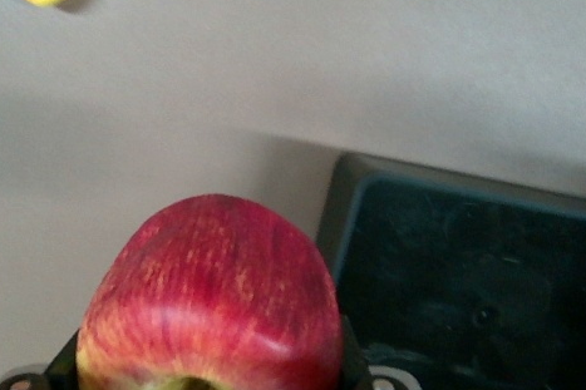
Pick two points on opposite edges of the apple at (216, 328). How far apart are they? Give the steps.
Real span ≈ 6.6 cm
Endpoints: (79, 328), (340, 328)
Apparent span = 340 - 79 = 261 px
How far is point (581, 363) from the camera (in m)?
0.415
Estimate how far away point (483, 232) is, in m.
0.383
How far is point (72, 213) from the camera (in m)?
0.379
